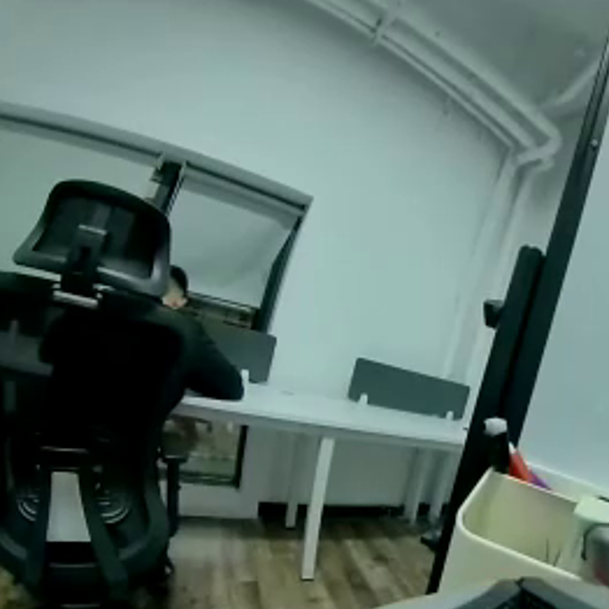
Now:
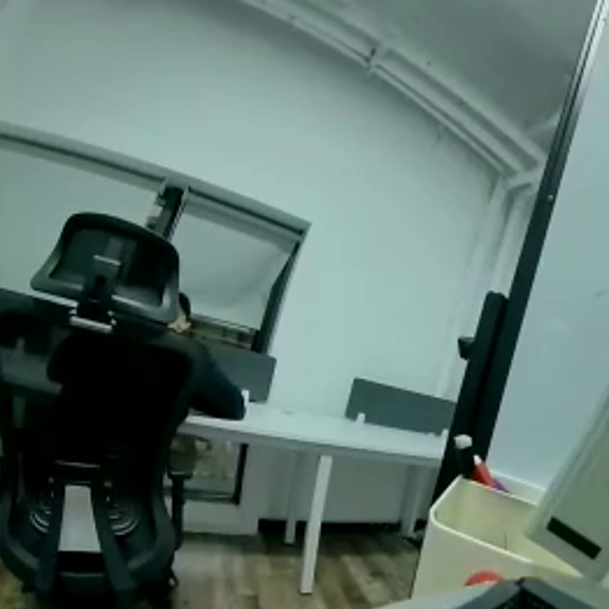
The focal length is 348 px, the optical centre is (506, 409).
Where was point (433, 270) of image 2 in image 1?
[439, 248]
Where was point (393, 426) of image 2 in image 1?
[397, 408]
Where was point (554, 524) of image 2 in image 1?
moved
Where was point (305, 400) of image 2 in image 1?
[306, 381]
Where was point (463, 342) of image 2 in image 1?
[491, 307]
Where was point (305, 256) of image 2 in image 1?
[306, 232]
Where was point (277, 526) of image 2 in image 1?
[278, 510]
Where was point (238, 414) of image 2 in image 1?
[237, 395]
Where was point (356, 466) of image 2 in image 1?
[359, 448]
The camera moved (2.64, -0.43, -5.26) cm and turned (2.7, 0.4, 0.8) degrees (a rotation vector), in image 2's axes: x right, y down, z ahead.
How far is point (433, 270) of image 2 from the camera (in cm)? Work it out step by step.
In image 1: (439, 248)
Lens distortion: too large to triangulate
Depth ≈ 226.1 cm
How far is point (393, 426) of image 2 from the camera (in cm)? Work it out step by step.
In image 1: (397, 408)
Lens distortion: small
Corrected for the turn = (397, 408) rotated by (-2.7, -0.4, -0.8) degrees = (394, 426)
Disparity in x = 394 − 393 = 1 px, too small to triangulate
Depth ≈ 213.4 cm
